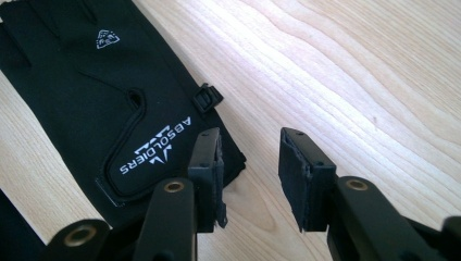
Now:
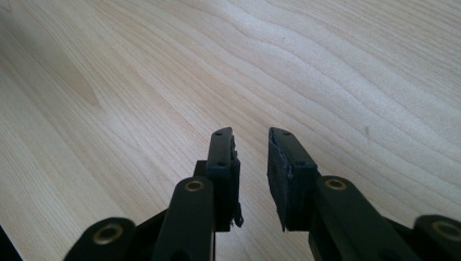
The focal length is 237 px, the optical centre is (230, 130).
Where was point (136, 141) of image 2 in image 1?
hidden
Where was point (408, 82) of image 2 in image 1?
[407, 84]
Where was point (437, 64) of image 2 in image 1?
[428, 74]
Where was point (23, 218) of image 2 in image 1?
[31, 183]
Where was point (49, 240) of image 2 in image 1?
[64, 207]
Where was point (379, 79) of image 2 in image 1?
[386, 80]
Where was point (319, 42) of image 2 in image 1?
[341, 44]
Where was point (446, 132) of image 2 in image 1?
[431, 125]
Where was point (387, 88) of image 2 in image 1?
[392, 88]
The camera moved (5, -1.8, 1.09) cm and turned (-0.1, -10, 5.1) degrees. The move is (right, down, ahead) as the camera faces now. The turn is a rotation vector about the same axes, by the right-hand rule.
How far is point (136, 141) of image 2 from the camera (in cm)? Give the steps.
In image 1: hidden, so can't triangulate
Depth: about 16.6 cm
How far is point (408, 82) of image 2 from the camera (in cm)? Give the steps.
In image 1: (407, 84)
Lens distortion: small
Corrected for the turn = (407, 84) rotated by (0.1, 10, -5.1) degrees = (476, 56)
Disparity in x = 476 - 408 = 68 px
Pixels from centre = 476 - 230 = 246 px
Depth = (focal length * move right - pixels from centre * move ahead) / disparity = (237 * 5 - 246 * 1.09) / 68 = (1185 - 268.14) / 68 = 916.86 / 68 = 13.5 cm
